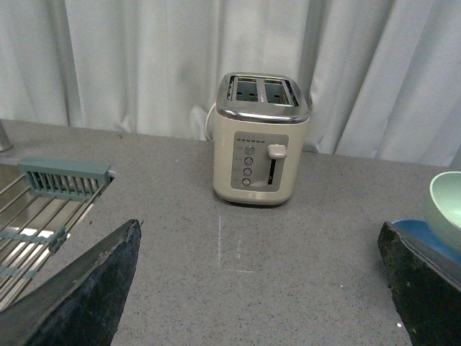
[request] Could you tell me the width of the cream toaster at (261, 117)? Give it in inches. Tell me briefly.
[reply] Roughly 5.7 in.
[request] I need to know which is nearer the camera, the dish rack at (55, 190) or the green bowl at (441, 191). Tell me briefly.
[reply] The green bowl.
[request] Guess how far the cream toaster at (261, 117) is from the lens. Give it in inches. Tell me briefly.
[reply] That's 16.9 in.
